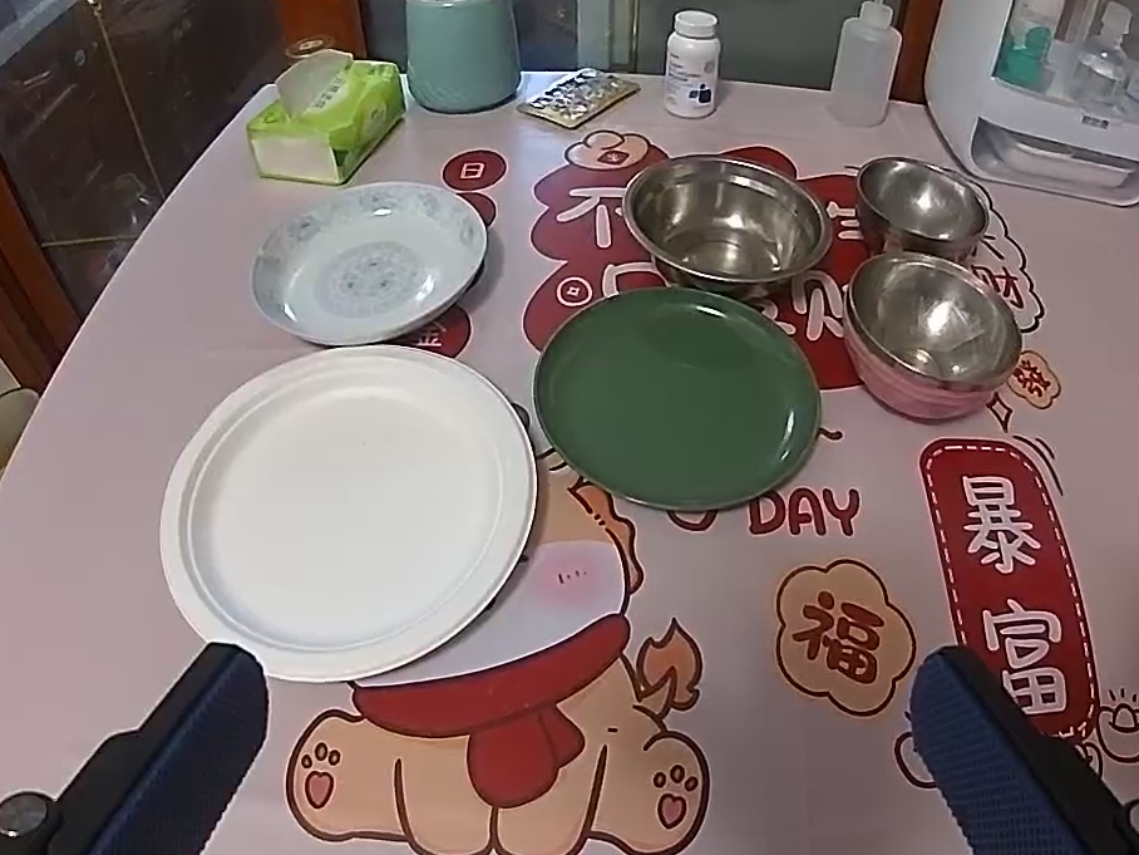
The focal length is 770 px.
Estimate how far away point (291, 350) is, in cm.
51.8
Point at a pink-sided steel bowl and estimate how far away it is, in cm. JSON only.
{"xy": [933, 330], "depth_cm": 47.4}
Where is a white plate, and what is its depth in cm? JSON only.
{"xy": [345, 507], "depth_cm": 43.8}
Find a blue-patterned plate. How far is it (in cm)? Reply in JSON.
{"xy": [370, 261], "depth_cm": 56.8}
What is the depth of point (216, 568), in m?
0.413
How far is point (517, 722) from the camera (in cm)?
36.3
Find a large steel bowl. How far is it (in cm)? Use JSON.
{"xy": [725, 222], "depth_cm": 57.4}
